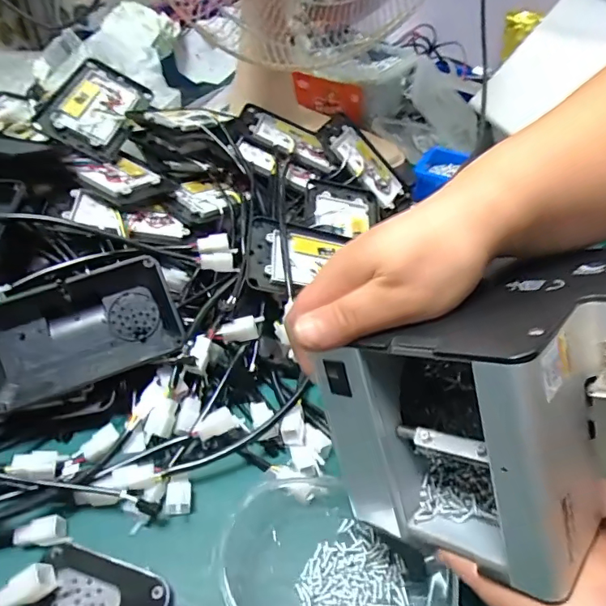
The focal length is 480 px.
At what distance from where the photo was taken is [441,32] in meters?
0.933

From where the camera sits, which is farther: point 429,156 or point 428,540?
point 429,156

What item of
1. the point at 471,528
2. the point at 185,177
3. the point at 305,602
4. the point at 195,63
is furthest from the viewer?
the point at 195,63

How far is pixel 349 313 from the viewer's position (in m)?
0.233

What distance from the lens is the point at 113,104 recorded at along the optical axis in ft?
1.936

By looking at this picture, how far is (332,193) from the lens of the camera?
0.563 m

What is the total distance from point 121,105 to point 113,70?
7.6cm

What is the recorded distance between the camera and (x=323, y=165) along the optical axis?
2.021 feet

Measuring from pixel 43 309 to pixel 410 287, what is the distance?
0.332 m

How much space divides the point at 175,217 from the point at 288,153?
17.5cm

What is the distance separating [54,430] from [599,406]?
0.384 metres

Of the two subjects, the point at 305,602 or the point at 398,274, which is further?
the point at 305,602

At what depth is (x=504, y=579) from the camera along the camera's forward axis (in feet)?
0.760

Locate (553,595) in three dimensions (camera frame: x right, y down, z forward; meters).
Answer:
(0.113, 0.132, 0.216)

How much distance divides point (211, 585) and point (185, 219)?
0.345 m

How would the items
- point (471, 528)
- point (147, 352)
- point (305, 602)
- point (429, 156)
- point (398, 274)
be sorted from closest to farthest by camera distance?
point (398, 274) → point (471, 528) → point (305, 602) → point (147, 352) → point (429, 156)

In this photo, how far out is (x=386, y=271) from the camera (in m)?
0.230

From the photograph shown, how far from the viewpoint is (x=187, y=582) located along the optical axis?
1.054ft

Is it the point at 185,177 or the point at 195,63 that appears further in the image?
the point at 195,63

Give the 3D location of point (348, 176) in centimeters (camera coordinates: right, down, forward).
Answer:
(5.8, -16.0, 60.6)

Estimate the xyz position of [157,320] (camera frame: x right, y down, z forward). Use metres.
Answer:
(-0.128, 0.015, 0.422)

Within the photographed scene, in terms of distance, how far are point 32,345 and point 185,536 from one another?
200mm

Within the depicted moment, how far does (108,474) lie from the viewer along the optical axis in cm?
35.8
